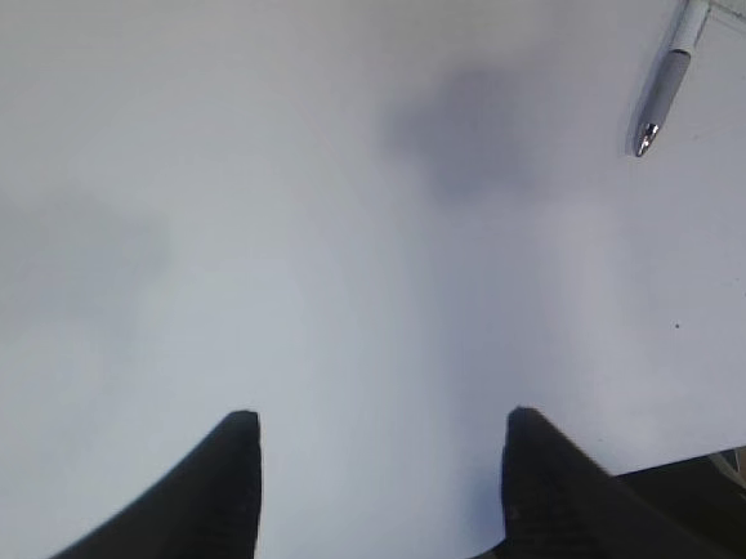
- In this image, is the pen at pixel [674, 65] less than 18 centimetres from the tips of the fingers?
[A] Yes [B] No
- B
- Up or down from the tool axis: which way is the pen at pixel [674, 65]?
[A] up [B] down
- A
